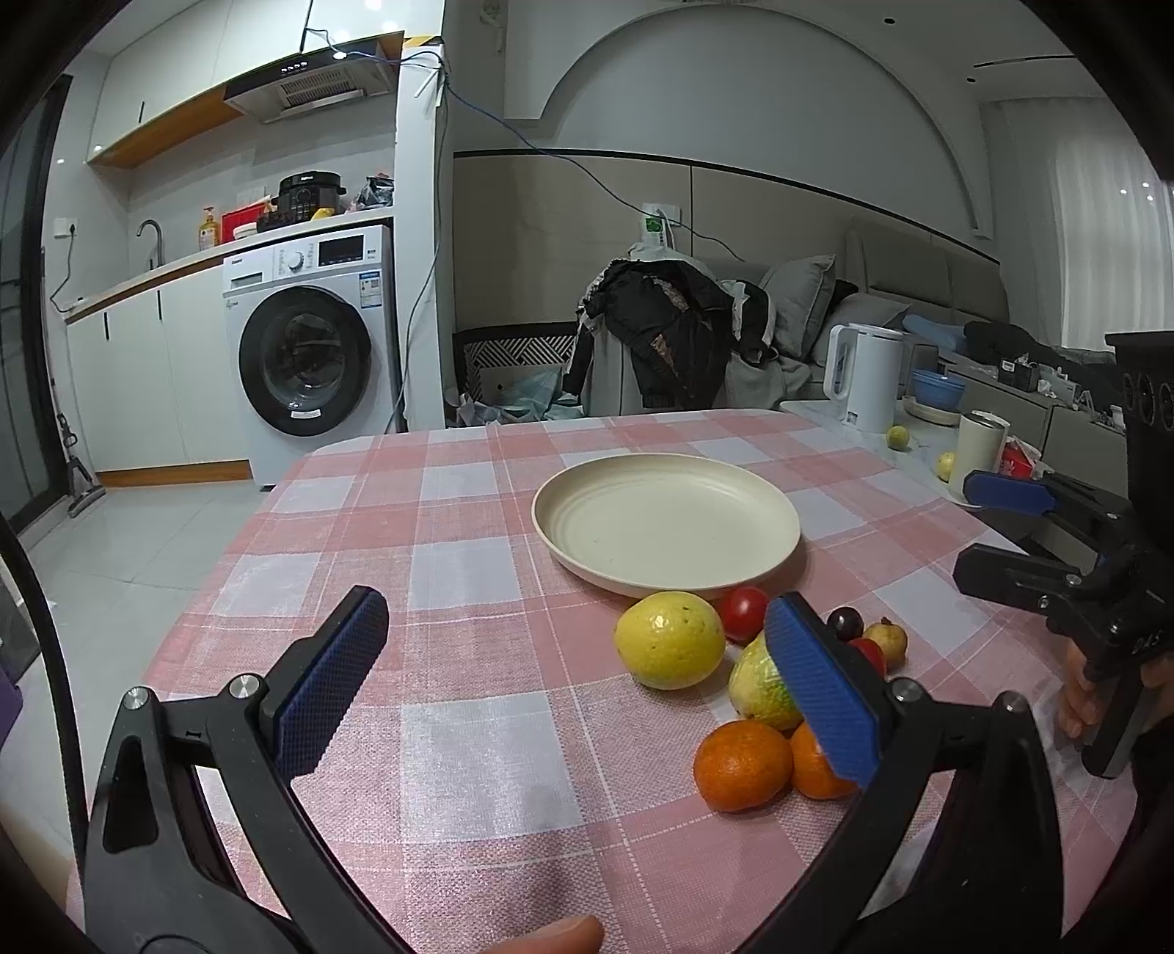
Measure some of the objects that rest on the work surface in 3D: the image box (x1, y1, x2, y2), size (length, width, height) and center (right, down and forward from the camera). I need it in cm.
- yellow-green fruit: [613, 591, 726, 690]; [4.8, 2.9, 4.7]; [3.8, 8.4, 19.6] cm

